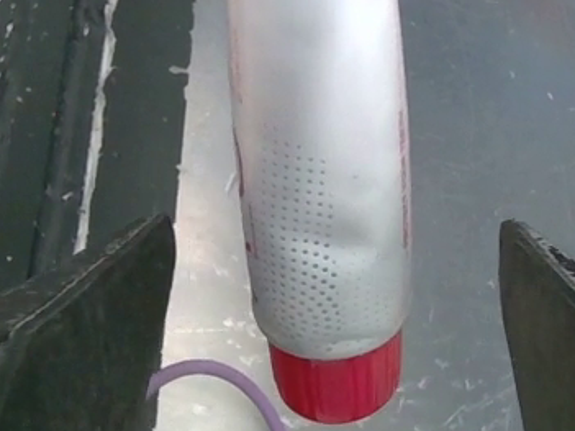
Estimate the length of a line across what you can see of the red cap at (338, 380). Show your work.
Actual size: about 2.4 cm
Edges: (278, 386), (399, 375)
Apparent size = sqrt((399 - 278)^2 + (386 - 375)^2) = 121 px
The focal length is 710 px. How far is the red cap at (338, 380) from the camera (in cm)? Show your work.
Depth = focal length * actual size / apparent size = 710 * 2.4 / 121 = 14.1 cm
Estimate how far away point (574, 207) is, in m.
0.569
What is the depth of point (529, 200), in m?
0.545
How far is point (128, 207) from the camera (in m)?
0.382
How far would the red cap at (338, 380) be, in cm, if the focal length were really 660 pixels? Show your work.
Depth = focal length * actual size / apparent size = 660 * 2.4 / 121 = 13.1 cm
